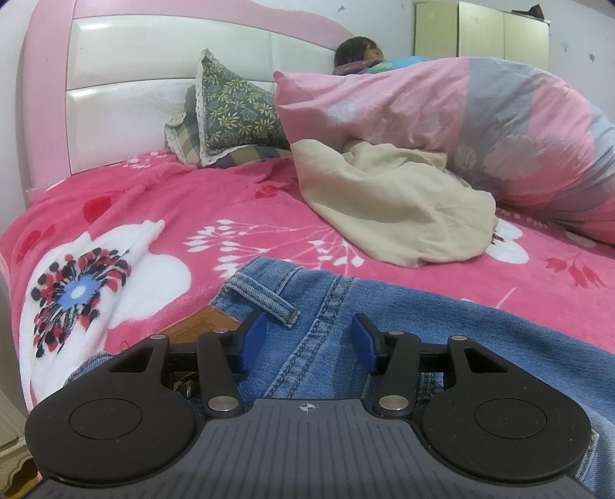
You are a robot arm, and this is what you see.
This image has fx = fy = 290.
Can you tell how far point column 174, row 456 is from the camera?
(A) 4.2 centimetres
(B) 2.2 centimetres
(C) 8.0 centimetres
A
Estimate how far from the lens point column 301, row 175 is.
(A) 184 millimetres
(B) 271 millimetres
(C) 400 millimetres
C
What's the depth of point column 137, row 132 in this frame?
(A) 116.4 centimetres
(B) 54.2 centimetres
B
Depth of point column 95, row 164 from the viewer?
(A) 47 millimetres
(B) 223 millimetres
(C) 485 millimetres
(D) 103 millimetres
C
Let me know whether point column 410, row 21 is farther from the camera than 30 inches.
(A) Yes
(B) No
A
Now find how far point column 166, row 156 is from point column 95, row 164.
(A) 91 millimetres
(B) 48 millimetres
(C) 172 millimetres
C
